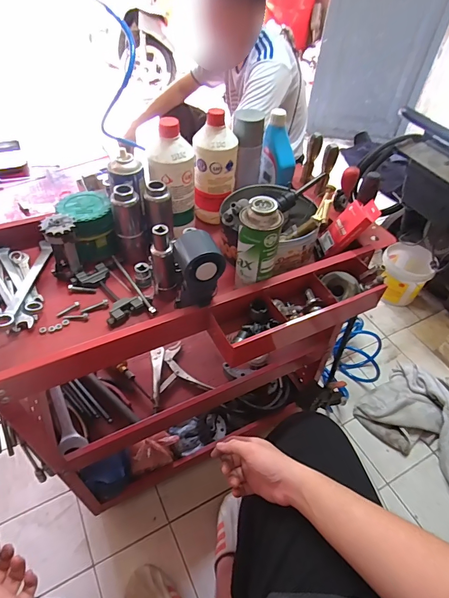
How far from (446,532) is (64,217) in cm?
126.1

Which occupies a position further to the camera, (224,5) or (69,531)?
(224,5)

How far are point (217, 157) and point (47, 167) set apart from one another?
1.73m

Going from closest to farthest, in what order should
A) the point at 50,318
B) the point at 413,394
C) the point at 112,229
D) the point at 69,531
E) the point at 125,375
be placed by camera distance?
the point at 50,318 < the point at 112,229 < the point at 125,375 < the point at 69,531 < the point at 413,394

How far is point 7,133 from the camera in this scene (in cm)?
221.8

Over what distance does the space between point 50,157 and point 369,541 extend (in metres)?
2.33

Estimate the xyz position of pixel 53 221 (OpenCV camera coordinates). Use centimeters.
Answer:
(-28.6, -13.0, 62.1)

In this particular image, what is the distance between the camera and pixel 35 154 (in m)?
2.11

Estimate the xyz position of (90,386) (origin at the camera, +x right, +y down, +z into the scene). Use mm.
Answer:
(-297, 194, 823)

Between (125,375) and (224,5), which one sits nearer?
(125,375)

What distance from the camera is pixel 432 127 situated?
1.21 meters

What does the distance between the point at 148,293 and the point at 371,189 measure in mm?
457

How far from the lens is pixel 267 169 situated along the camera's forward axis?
2.711 feet

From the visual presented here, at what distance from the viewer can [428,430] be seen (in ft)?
3.91

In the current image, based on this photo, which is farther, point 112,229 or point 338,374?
point 338,374

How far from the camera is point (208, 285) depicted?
0.55 metres

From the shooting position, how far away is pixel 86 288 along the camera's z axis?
25.87 inches

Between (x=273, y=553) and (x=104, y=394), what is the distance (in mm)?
464

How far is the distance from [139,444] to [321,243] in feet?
2.23

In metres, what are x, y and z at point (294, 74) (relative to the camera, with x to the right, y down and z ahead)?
(0.244, -0.788, 1.297)

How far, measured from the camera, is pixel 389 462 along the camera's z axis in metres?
1.15

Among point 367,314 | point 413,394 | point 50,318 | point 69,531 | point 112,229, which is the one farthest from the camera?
point 367,314

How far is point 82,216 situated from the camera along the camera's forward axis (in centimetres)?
65.8
